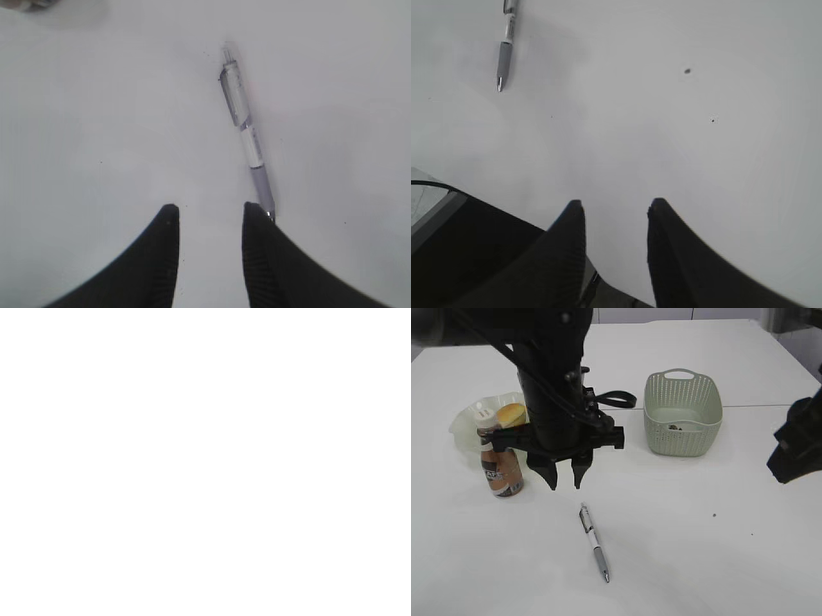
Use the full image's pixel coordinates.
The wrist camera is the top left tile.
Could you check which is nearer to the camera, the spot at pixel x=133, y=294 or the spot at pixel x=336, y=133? spot at pixel x=133, y=294
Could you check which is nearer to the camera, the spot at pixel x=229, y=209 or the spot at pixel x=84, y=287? spot at pixel x=84, y=287
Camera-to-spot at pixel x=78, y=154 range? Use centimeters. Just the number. 25.8
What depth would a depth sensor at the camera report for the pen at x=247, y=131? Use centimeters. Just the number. 24.2
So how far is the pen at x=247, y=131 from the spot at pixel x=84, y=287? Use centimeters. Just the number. 18.7
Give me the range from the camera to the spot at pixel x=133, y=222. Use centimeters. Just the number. 27.1
